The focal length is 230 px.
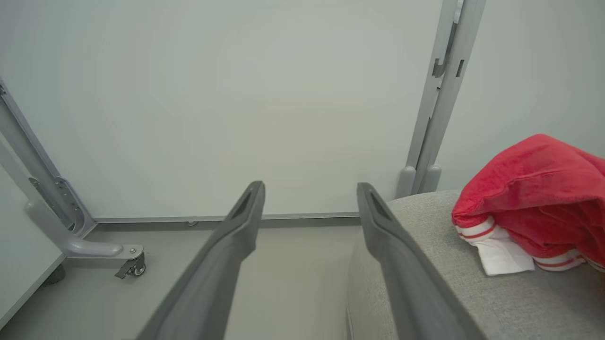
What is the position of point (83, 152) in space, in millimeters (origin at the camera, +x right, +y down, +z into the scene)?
(-571, -43, 585)

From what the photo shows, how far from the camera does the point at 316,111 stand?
0.540 m

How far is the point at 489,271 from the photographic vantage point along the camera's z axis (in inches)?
8.71

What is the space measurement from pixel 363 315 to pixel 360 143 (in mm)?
384

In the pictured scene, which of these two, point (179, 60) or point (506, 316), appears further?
point (179, 60)

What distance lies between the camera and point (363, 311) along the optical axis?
318 millimetres

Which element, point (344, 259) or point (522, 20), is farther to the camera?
point (344, 259)

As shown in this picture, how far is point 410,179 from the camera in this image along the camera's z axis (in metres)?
0.623

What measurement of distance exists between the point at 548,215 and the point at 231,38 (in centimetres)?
54.3

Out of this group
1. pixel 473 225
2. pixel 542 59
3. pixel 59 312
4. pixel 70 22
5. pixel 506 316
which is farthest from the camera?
pixel 59 312

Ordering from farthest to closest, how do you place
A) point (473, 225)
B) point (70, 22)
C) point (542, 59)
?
point (542, 59) > point (70, 22) > point (473, 225)

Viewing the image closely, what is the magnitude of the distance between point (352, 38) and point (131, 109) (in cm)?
51.7

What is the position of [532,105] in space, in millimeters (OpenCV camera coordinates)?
(551, -154, 529)

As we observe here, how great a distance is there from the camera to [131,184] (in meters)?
0.643

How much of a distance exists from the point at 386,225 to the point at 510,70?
0.638 meters

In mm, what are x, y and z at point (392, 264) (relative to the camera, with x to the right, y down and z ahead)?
(28, 30, 72)

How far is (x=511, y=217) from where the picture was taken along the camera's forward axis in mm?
233

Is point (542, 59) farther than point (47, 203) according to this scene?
No

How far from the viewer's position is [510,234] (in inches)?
9.38

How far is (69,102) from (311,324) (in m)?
0.755

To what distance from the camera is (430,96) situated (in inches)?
20.71

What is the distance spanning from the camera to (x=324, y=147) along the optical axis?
590 mm

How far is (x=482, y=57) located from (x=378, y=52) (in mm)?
226
